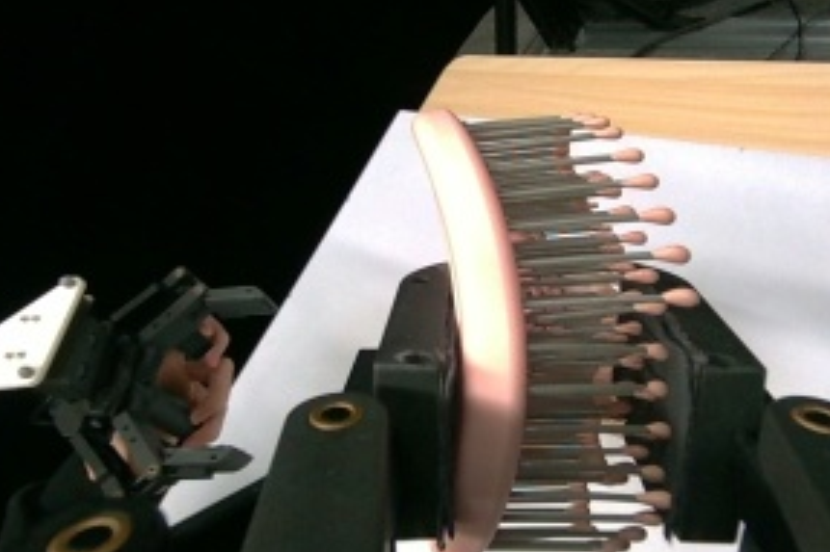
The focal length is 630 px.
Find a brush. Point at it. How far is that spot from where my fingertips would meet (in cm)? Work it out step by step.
Where the fingertips would meet: at (525, 302), depth ≈ 11.2 cm
Brush: at (559, 486), depth ≈ 9.0 cm
Forward = object depth − fingertip depth = 9.0 − 11.2 = -2.2 cm
Right of the fingertips ≈ 0.3 cm
Down from the fingertips ≈ 2.5 cm
Straight-line distance = √(forward² + right² + down²) = √((-2.2)² + 0.3² + 2.5²) = 3.3 cm
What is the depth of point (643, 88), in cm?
54.9
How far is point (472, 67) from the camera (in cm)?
69.9
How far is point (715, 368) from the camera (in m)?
0.075
